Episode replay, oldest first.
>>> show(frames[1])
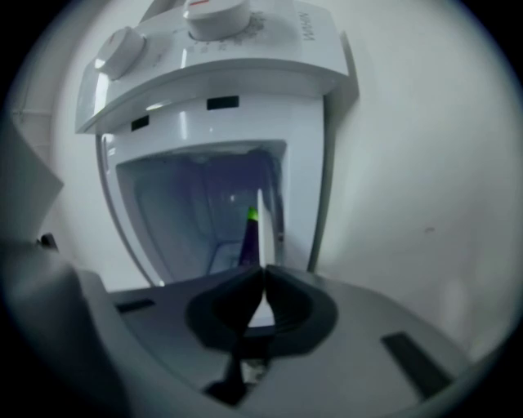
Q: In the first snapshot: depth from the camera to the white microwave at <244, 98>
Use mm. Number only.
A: 74
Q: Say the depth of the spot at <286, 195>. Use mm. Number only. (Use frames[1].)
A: 114
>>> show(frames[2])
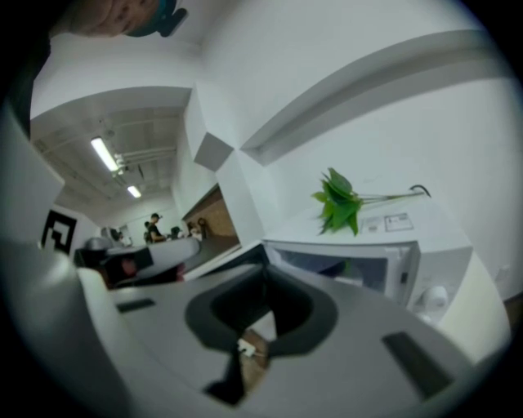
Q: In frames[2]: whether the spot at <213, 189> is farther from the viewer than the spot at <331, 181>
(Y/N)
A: Y.
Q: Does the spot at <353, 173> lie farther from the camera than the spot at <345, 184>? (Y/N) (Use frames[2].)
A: Y.
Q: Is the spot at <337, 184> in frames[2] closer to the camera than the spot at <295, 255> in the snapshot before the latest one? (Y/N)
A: N.
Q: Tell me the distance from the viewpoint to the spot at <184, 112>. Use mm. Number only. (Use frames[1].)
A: 72
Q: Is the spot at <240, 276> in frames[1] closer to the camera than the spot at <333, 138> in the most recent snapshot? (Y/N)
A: Y.
